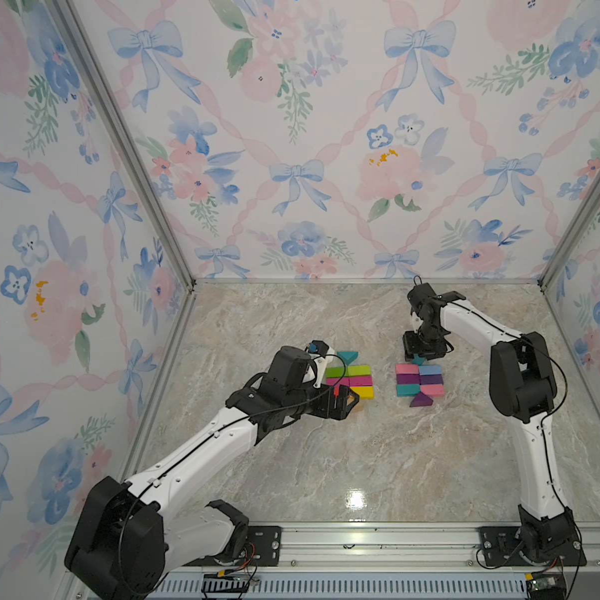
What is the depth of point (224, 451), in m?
0.515
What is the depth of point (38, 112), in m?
0.658
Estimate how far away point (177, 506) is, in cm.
44.5
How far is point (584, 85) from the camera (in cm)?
82.2
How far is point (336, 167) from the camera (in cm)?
96.9
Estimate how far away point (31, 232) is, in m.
0.630
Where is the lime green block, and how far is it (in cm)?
(355, 370), 101.5 cm
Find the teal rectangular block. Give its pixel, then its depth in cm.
(402, 390), 98.6 cm
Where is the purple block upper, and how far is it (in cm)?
(403, 378), 99.8 cm
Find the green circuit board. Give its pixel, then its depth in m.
(549, 583), 0.744 m
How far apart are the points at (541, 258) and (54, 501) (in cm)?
139.3
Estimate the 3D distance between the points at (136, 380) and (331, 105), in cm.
83.6
